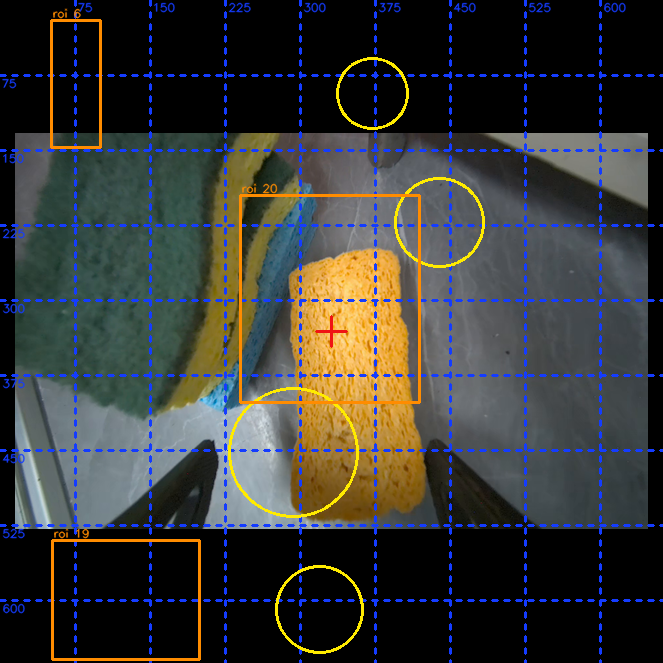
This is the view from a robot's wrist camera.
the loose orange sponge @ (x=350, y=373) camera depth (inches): 3.8
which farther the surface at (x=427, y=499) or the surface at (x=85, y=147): surface at (x=427, y=499)
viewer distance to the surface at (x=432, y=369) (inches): 4.9
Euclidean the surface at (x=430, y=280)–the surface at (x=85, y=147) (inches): 6.4
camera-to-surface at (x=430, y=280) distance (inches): 5.2
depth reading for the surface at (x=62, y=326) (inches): 2.7
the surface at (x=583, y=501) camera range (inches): 4.1
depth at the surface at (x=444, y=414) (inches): 4.7
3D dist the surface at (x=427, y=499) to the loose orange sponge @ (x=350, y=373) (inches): 3.1
